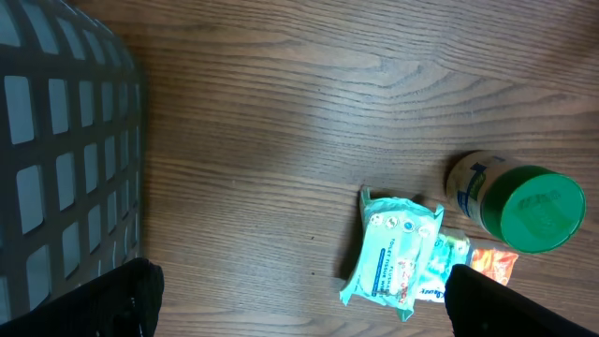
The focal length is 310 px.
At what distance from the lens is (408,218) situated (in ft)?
0.916

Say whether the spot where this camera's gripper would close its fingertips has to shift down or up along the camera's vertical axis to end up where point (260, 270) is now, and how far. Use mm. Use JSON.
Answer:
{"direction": "down", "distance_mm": 73}

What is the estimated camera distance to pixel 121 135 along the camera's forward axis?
211 millimetres

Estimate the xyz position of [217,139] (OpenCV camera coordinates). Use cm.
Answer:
(-7.7, -2.8, 28.4)

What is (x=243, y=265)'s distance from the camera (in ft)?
1.049

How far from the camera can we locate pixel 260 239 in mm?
313

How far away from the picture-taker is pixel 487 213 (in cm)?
24.0

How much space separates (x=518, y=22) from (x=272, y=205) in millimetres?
281

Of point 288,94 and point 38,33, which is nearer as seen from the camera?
point 38,33

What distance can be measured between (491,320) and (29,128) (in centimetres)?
16.6

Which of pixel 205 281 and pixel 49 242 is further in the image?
pixel 205 281

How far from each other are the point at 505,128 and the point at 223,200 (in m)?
0.286

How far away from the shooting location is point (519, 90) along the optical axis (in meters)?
0.286

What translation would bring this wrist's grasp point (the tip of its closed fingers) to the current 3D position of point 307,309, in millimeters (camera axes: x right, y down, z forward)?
(9, 122, 243)

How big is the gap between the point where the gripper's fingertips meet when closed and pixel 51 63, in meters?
0.132

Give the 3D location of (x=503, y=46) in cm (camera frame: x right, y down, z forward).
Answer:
(18.5, -11.2, 27.5)

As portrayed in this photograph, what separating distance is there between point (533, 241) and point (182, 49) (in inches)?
12.78

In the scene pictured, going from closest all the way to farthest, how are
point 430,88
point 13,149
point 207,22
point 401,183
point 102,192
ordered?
point 13,149 → point 102,192 → point 207,22 → point 430,88 → point 401,183

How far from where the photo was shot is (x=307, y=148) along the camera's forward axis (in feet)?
0.952

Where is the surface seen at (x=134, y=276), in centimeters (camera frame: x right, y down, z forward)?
(-4.7, 3.0, 8.5)

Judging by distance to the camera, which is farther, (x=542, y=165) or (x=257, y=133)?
(x=542, y=165)

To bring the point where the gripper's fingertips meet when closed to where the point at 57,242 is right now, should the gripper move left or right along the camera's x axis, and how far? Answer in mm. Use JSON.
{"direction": "left", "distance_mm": 111}

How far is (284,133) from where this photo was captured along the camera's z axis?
285 mm

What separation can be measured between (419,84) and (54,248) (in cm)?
28.8

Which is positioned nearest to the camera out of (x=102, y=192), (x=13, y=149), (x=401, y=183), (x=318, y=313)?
(x=13, y=149)

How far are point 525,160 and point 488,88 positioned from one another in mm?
87

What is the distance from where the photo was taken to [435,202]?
1.021 feet
